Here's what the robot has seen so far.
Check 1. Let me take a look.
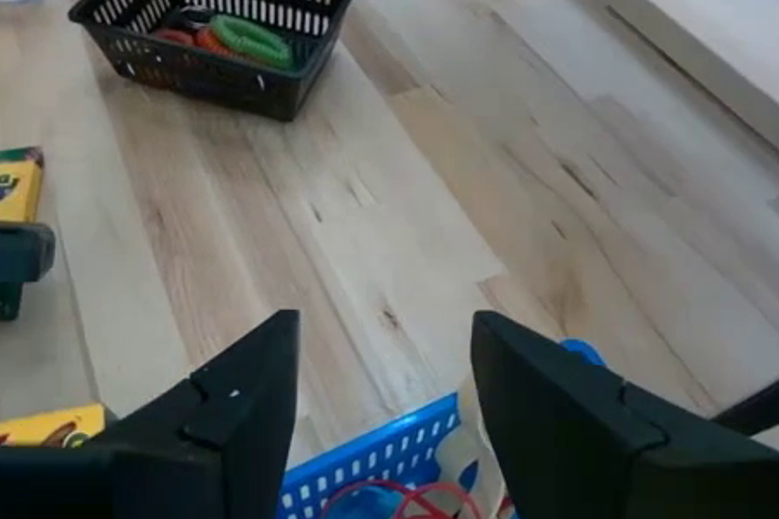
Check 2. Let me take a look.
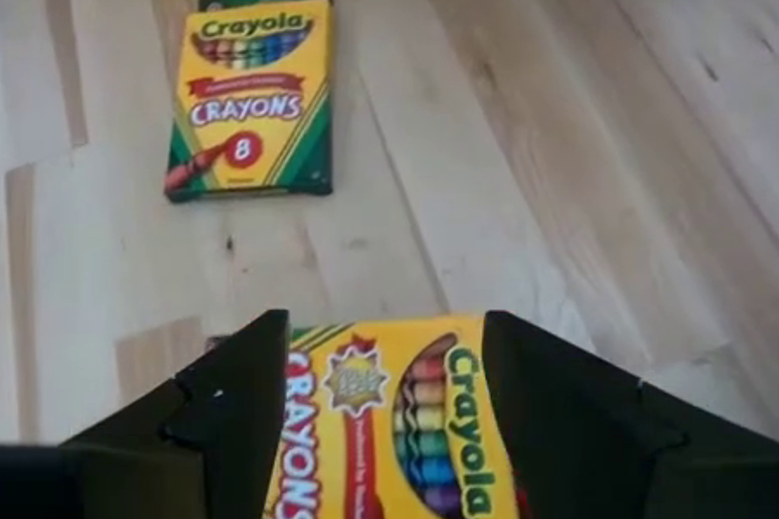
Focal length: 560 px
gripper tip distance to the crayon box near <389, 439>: 3.1in
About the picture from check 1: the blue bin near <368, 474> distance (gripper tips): 5.3in
